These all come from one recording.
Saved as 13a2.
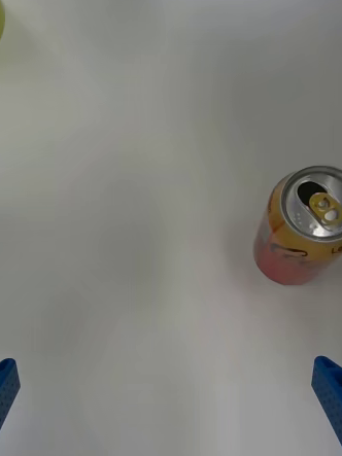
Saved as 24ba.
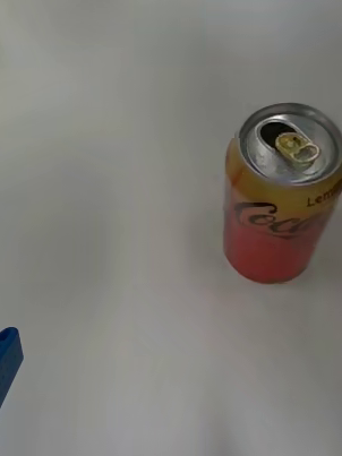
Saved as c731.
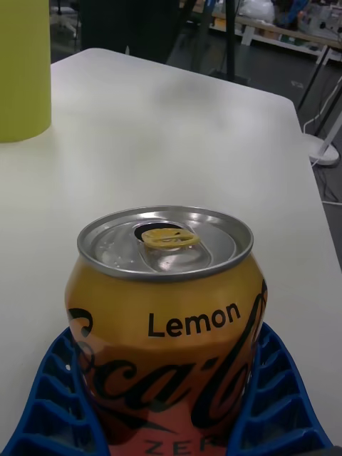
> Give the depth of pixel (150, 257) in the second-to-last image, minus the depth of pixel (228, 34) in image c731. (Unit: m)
-1.049 metres.
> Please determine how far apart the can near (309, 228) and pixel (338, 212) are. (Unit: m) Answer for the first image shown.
0.022 metres.
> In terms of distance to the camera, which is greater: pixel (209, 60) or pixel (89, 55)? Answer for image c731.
Pixel (209, 60).
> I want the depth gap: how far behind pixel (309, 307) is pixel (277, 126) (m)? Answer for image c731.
0.347 metres.
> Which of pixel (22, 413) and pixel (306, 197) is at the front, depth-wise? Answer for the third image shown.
Pixel (22, 413).
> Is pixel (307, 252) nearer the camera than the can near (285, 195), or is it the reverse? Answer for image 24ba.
The can near (285, 195).
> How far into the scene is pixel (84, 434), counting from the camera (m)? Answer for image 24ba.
0.280 metres.
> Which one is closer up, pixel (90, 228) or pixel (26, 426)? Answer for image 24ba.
Pixel (26, 426).
